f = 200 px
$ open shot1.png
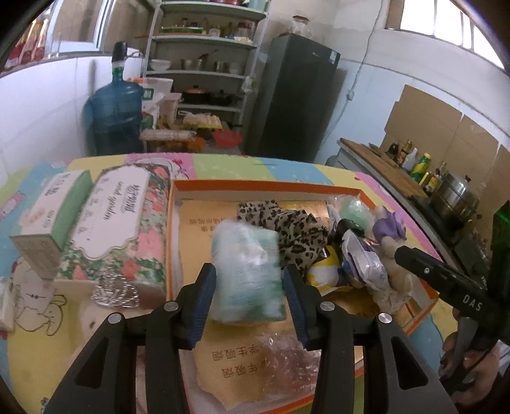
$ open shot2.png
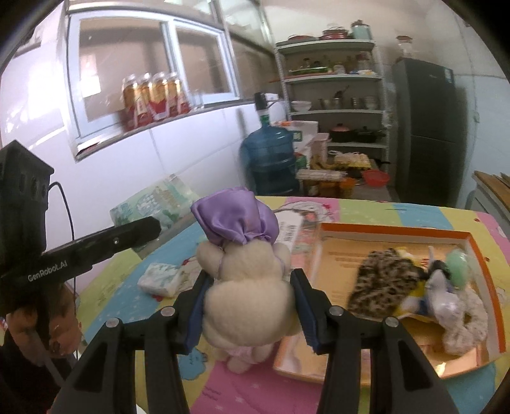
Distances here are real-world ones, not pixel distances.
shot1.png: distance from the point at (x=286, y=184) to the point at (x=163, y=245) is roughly 7.1 in
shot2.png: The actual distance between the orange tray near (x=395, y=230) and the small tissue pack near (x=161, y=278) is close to 15.1 in.
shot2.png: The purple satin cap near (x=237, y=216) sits 4.2 in from the camera.
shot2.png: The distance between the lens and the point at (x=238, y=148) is 38.8 in.
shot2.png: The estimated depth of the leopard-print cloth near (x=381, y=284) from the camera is 6.8 in.
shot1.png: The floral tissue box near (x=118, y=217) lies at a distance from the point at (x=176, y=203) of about 3.8 in.
